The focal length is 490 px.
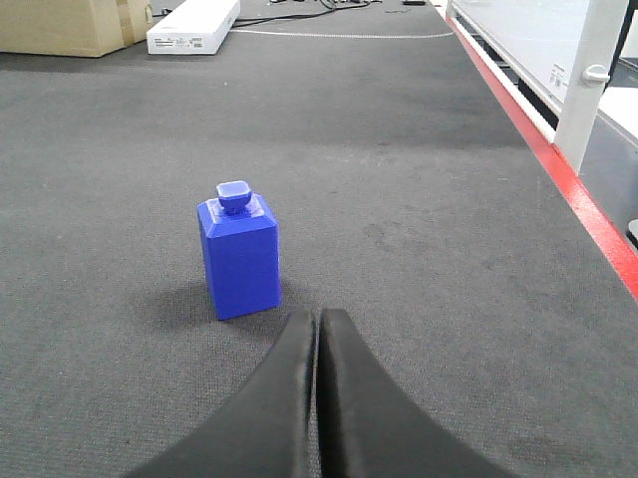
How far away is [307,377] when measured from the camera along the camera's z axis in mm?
91

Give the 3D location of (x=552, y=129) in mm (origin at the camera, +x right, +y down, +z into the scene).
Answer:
(325, -129, 690)

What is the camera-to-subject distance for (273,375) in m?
0.090

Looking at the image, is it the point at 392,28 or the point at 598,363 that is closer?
the point at 598,363

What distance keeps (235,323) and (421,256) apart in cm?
16.5

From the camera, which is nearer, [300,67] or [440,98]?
[440,98]

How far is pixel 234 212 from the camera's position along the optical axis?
321mm

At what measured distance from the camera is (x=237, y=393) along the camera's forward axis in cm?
8.5

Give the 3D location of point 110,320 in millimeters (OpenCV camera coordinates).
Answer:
(-144, 67, 343)

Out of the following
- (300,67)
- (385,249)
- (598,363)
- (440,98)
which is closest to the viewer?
(598,363)

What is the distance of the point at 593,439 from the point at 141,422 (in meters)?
0.245

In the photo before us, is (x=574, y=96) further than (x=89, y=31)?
No

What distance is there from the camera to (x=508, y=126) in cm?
68.6

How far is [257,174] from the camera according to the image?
21.64 inches

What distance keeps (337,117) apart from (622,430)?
0.541 meters

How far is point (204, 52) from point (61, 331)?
839mm

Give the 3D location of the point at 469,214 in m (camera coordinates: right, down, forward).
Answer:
(0.144, -0.008, 0.475)

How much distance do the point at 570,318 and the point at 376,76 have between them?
66.7 centimetres

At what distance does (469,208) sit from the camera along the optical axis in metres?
0.484

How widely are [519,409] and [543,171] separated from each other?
349 mm

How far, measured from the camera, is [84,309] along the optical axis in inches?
13.85

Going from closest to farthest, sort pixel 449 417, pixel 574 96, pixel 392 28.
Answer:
pixel 449 417, pixel 574 96, pixel 392 28

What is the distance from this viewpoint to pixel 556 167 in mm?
571
